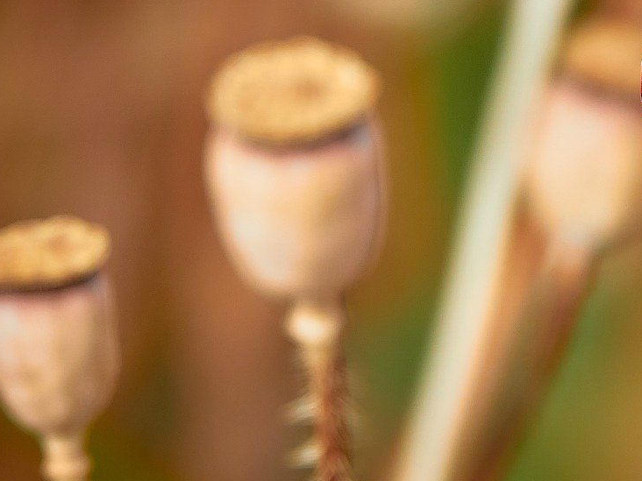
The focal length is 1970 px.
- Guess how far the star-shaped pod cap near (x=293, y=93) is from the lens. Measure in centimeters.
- 14.4cm
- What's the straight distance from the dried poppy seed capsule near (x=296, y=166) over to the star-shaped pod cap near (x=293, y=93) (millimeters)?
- 7mm
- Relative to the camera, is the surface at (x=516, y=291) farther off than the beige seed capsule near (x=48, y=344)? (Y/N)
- Y
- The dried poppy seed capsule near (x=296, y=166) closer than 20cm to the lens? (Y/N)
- Y
